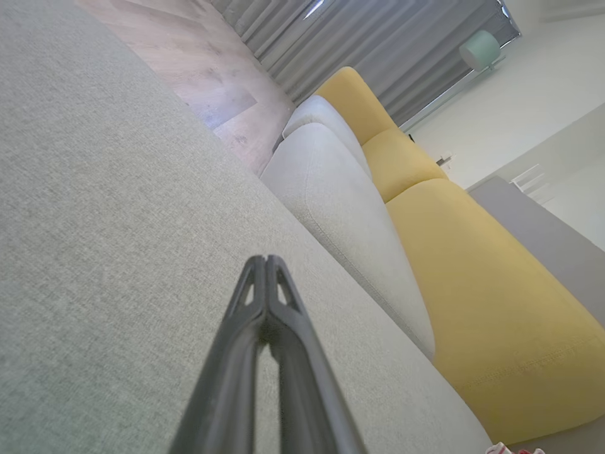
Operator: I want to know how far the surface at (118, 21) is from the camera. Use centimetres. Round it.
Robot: 117 centimetres
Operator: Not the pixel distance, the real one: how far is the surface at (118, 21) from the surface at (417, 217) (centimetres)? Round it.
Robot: 150 centimetres
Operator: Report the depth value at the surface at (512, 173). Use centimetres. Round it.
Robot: 183 centimetres
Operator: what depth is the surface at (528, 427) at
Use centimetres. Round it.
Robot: 80 centimetres
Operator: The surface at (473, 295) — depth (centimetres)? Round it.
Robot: 93 centimetres
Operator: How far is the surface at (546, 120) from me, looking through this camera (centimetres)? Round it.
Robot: 186 centimetres
